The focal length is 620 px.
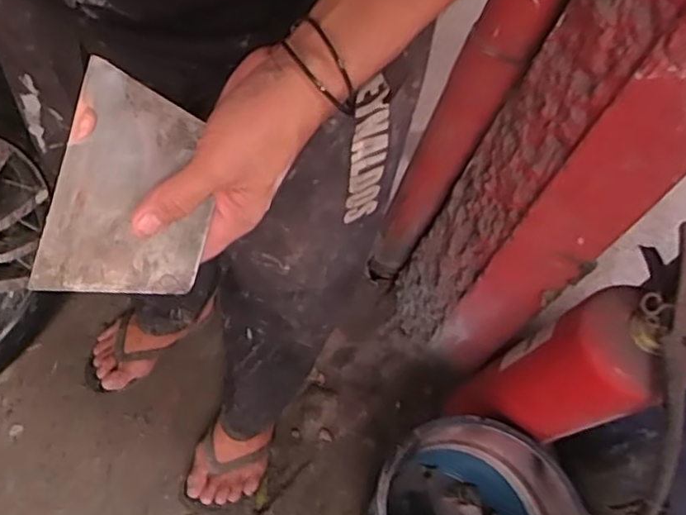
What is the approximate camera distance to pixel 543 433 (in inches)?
29.88

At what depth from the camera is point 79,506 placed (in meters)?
0.867

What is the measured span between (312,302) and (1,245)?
47.9cm

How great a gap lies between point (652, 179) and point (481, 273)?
27.2 centimetres

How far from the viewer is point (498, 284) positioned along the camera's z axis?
33.27 inches

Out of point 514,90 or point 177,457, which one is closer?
point 514,90

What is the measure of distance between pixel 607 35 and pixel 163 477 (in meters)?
0.791

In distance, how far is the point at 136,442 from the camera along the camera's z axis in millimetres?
938

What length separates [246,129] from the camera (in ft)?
1.131

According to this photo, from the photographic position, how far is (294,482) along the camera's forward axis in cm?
91.4

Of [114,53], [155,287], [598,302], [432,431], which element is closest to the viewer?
[155,287]

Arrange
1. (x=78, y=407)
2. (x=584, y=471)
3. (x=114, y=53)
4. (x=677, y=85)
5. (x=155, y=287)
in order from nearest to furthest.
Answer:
1. (x=155, y=287)
2. (x=114, y=53)
3. (x=677, y=85)
4. (x=584, y=471)
5. (x=78, y=407)

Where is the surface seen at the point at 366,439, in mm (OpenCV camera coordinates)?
(33, 285, 977)

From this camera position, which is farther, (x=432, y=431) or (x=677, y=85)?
(x=432, y=431)

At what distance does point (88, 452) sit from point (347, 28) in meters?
0.815

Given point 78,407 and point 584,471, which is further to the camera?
point 78,407

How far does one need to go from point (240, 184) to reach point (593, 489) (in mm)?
698

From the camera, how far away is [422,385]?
40.16 inches

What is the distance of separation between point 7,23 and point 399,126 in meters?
0.317

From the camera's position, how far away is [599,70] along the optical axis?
62.9cm

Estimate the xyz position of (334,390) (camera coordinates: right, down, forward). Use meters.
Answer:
(-0.017, 0.221, 1.028)

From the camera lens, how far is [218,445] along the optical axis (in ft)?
2.987

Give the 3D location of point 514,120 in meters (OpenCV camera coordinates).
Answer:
(0.189, -0.153, 0.766)
